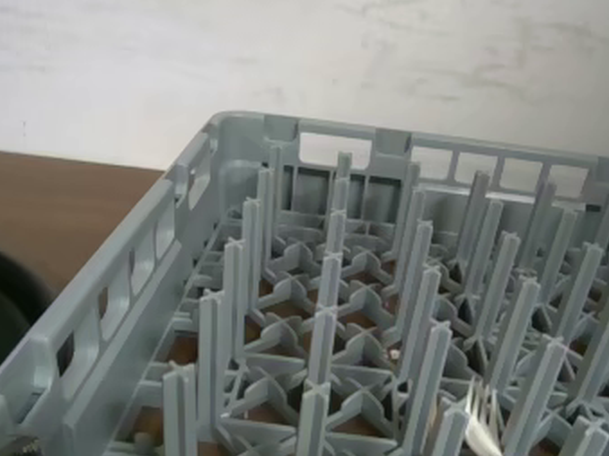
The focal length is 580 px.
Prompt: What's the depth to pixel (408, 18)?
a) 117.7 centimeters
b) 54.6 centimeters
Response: b

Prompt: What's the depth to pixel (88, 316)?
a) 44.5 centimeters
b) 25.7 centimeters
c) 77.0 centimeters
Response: b

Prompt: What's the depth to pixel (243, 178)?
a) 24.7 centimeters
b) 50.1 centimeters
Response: b

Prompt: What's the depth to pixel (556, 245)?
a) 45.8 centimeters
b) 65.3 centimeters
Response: a

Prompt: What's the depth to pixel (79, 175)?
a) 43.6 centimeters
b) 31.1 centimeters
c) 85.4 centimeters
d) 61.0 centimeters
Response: d

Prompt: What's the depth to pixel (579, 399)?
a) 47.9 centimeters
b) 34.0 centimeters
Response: b

